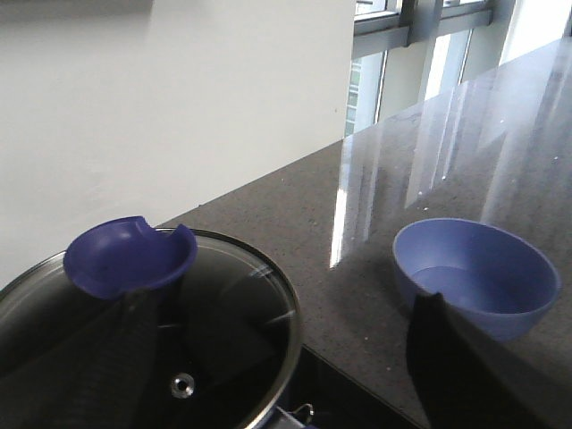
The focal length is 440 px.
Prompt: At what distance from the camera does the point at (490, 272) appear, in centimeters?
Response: 47.4 cm.

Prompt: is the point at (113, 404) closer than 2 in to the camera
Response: No.

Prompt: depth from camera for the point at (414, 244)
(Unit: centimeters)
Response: 47.2 cm.

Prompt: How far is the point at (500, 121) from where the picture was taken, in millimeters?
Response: 976 mm.

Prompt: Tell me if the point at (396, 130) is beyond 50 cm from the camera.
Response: Yes.

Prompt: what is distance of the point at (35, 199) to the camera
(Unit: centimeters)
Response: 42.8 cm.

